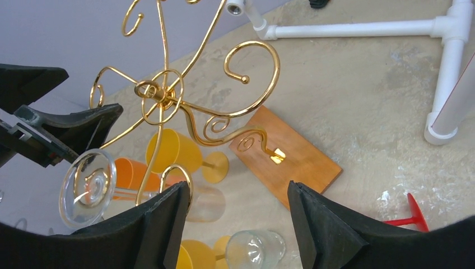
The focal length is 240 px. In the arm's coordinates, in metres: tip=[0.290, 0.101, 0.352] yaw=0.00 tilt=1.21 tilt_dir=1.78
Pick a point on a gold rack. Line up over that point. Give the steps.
Gold rack: pixel (162, 92)
Spot straight below the gripper: (333, 208)
Gap right in the image ≈ -0.086 m
Gap up in the image ≈ 0.089 m
Image right, in the arm's axes = (cos(yaw), sin(yaw)) = (cos(0.00), sin(0.00)) = (1.000, 0.000)
Image up, in the arm's axes = (-sin(yaw), cos(yaw)) = (0.000, 1.000)
Move = gap right × image right + gap up × image up = -0.086 × (1.000, 0.000) + 0.089 × (0.000, 1.000) = (-0.086, 0.089) m
Target = tip + move = (0.290, 0.101) + (-0.086, 0.089) = (0.204, 0.190) m
Length of the move = √((-0.086)² + 0.089²) = 0.124 m
Lined up before moving (within 0.02 m)? 0.124 ≥ 0.02, so no
